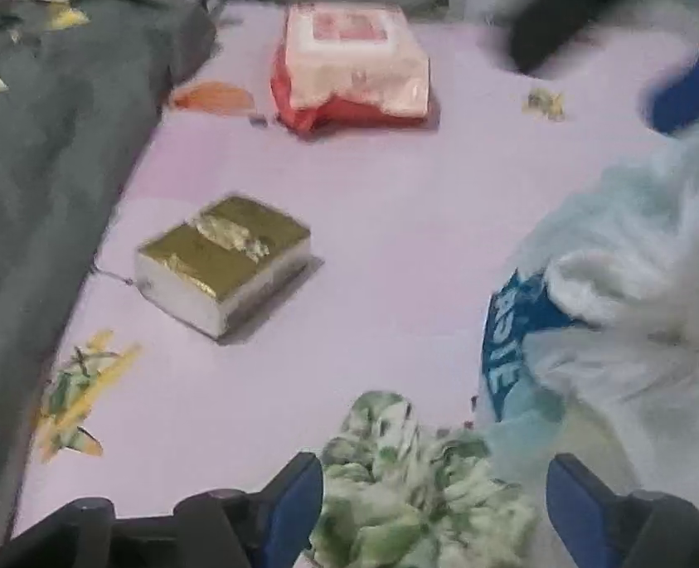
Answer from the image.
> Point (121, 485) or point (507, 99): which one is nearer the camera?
Point (121, 485).
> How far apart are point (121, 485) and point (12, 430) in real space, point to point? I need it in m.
0.060 meters.
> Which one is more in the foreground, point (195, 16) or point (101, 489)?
Point (101, 489).
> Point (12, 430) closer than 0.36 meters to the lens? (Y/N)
Y.
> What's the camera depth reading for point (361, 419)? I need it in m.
0.219 meters.
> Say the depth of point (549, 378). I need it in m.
0.198 meters.
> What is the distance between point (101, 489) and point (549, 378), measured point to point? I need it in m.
0.169 meters.
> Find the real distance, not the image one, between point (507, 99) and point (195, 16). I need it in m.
0.288 meters.
